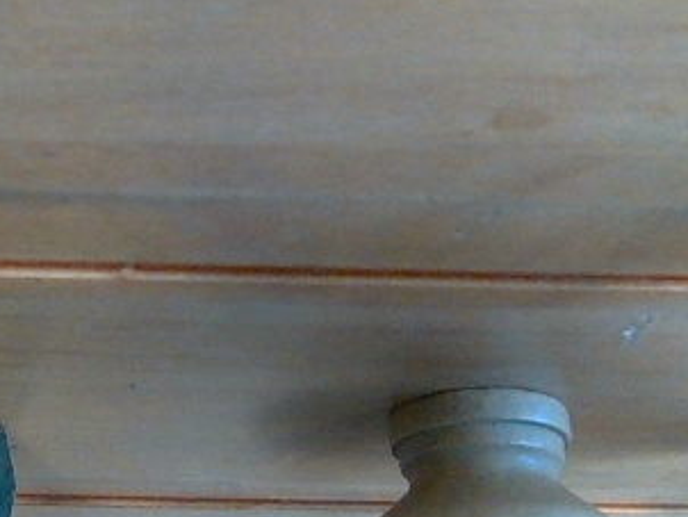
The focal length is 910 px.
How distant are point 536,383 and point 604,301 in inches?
0.72

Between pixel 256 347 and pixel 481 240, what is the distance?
0.97 inches

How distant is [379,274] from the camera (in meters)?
0.07

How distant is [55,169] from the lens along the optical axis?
57 mm

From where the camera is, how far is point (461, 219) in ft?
0.20

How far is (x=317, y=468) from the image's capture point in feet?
0.37

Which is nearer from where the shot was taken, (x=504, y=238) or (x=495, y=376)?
(x=504, y=238)

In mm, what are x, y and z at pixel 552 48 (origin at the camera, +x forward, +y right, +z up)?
(49, 11, 11)

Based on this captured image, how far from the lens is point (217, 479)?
4.57 inches

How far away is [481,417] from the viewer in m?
0.09

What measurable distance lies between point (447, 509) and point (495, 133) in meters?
0.04

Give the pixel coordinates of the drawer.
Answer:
[21, 345]

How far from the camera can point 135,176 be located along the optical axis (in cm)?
5.7

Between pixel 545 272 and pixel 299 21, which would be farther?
pixel 545 272

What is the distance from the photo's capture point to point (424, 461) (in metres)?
0.09

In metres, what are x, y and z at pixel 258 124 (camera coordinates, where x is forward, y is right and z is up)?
(0.053, -0.005, 0.008)

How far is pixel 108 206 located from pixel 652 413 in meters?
0.06
